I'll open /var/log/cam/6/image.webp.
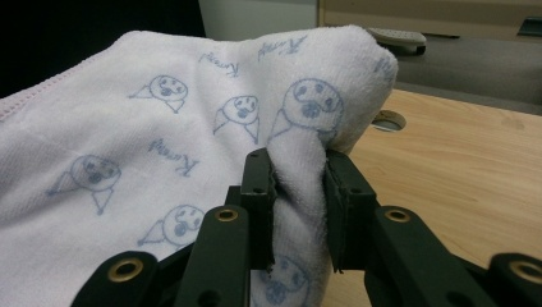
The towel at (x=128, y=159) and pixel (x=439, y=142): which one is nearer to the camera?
The towel at (x=128, y=159).
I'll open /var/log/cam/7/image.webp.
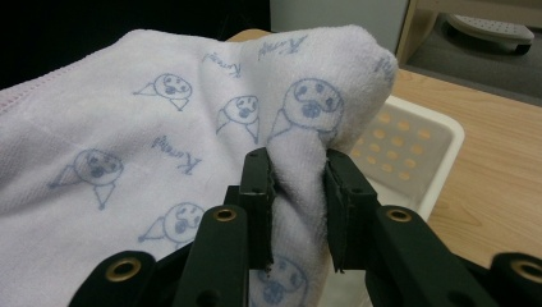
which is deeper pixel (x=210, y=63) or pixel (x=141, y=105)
Pixel (x=210, y=63).
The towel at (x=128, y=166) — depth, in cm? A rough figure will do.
Approximately 11 cm.
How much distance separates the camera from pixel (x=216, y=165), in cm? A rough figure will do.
Approximately 11 cm.
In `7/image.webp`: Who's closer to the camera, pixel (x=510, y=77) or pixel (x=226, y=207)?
Pixel (x=226, y=207).
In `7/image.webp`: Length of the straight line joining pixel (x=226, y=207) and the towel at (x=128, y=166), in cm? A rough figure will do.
Approximately 6 cm.
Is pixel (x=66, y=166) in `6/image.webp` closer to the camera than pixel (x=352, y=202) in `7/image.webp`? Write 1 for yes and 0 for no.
0
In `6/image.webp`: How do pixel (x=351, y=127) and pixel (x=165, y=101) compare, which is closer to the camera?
Pixel (x=351, y=127).
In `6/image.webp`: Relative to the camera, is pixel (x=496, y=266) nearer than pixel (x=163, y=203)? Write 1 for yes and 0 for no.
1
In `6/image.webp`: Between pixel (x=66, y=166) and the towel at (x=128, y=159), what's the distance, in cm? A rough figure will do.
Approximately 2 cm.
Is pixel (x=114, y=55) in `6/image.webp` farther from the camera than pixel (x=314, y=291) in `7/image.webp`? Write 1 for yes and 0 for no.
1
